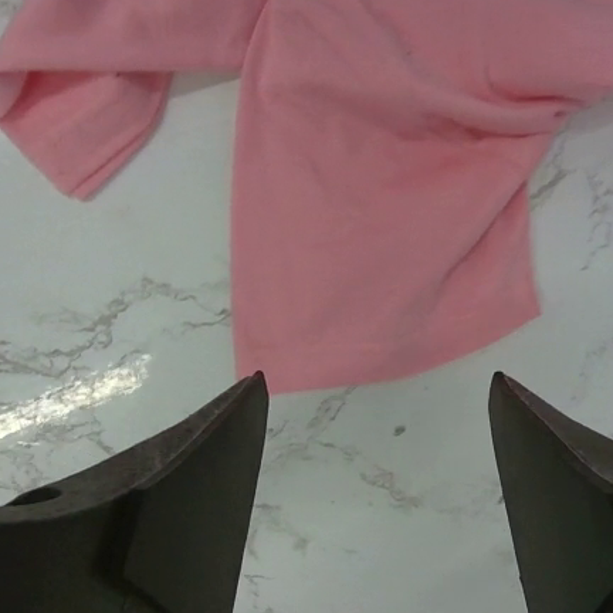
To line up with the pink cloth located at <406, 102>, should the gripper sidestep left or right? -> right
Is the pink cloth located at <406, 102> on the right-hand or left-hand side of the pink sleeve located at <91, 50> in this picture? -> right
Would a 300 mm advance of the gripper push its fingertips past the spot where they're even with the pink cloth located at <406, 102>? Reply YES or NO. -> YES
